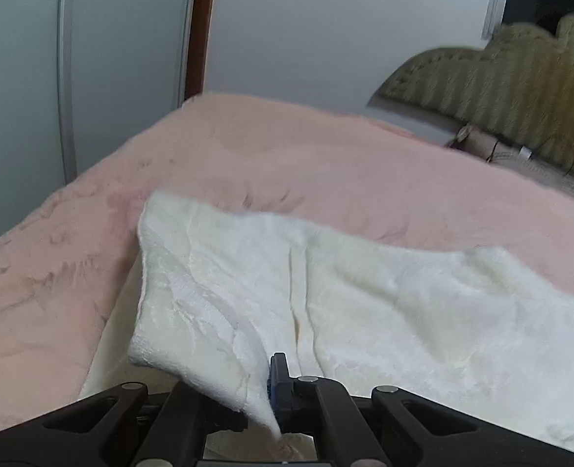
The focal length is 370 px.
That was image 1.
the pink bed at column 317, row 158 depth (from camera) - 490 mm
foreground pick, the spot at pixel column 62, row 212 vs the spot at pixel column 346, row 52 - the spot at pixel column 62, row 212
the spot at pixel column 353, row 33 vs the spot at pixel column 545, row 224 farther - the spot at pixel column 353, row 33
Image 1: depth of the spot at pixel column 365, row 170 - 500 mm
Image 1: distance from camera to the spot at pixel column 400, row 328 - 216 mm
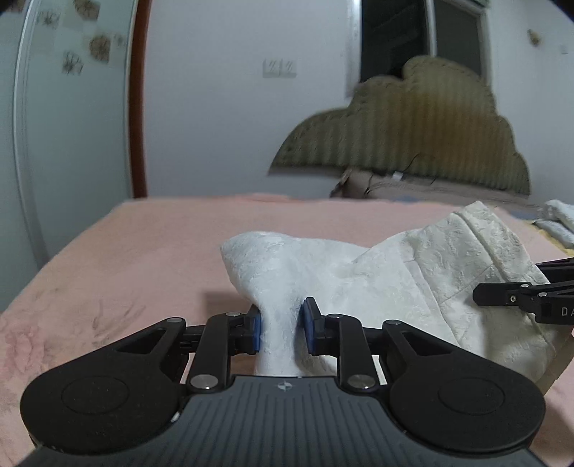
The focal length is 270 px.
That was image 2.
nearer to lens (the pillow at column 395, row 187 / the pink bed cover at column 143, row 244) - the pink bed cover
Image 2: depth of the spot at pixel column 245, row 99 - 1247 mm
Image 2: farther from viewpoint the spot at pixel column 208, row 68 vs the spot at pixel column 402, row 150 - the spot at pixel column 402, row 150
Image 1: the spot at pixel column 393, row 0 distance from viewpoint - 1195 mm
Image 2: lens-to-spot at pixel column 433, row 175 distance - 1425 mm
